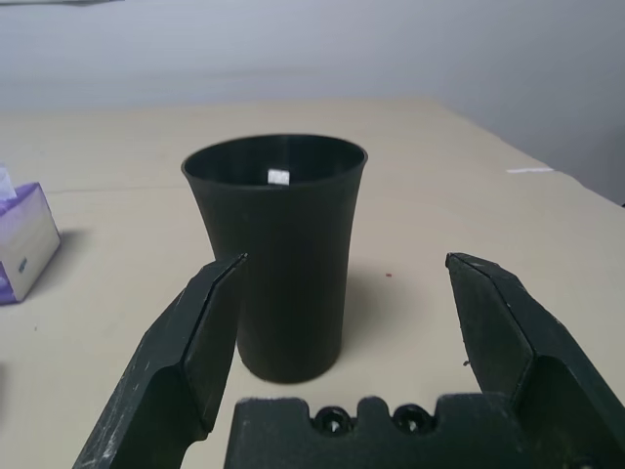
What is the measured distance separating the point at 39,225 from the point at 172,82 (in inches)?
34.94

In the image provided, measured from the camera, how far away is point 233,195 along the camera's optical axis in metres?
0.150

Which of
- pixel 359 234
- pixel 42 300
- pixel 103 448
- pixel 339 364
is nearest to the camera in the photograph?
pixel 103 448

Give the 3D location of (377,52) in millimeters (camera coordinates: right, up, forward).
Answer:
(194, 521, 1087)

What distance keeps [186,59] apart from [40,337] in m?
0.992

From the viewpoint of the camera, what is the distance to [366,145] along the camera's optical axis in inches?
24.45

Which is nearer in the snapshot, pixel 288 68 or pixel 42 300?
pixel 42 300

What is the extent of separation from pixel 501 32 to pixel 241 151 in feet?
3.905

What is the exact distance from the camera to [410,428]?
6.5cm

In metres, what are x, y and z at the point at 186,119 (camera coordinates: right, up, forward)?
(-0.275, 0.260, 0.857)

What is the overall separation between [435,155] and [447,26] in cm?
72.4

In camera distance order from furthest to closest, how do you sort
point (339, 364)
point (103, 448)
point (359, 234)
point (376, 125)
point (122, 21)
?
point (122, 21)
point (376, 125)
point (359, 234)
point (339, 364)
point (103, 448)

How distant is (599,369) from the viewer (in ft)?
0.683

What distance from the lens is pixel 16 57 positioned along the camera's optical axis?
1.020m

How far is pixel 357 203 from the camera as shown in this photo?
0.416 metres

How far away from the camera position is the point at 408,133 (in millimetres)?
689

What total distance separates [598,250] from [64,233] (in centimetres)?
48.5

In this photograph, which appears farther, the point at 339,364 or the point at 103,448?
the point at 339,364

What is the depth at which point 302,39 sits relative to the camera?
1.053 m

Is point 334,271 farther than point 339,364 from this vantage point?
No

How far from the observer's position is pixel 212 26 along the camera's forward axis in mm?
1020

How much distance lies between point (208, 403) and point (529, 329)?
76 millimetres

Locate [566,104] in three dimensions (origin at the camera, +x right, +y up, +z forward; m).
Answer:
(0.839, 0.430, 1.243)
